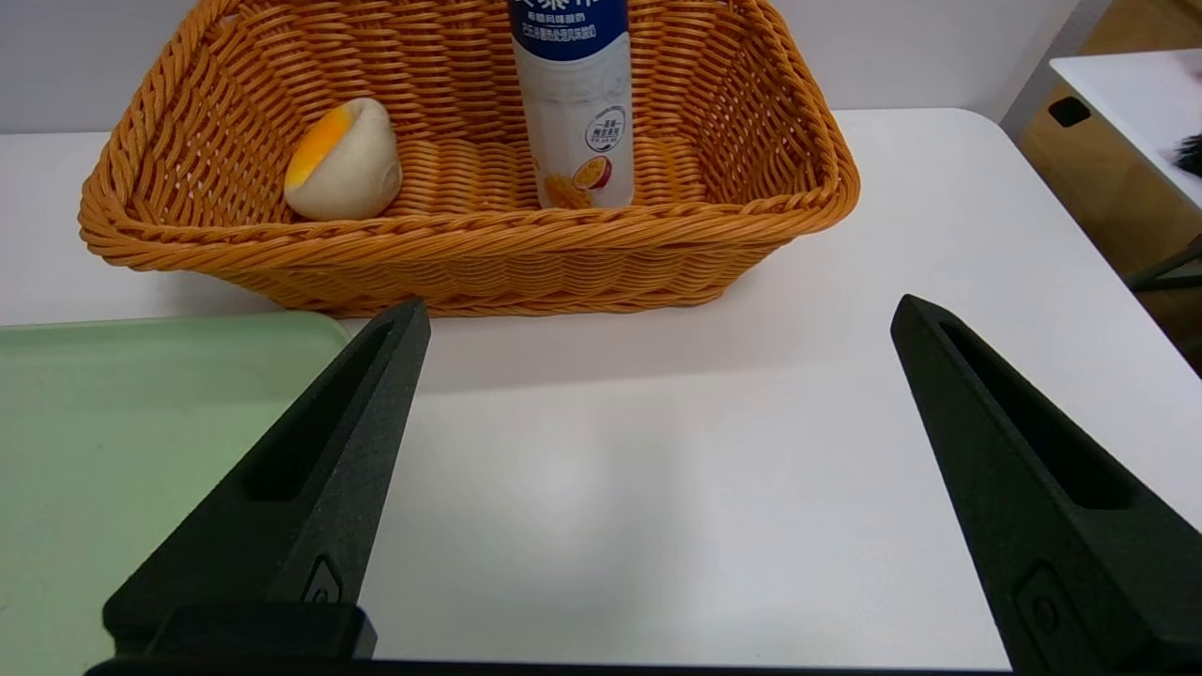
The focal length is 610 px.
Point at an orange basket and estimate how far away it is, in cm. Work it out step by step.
Pixel: (469, 253)
Opposite edges: (100, 158), (853, 158)
Apparent span = 853 - 100 = 753 px
Actual span ≈ 30.0 cm
Depth = focal length · actual span / apparent span = 610 · 30.0 / 753 = 24.3 cm
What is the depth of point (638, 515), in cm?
25.7
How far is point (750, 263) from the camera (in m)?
0.280
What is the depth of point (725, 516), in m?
0.258
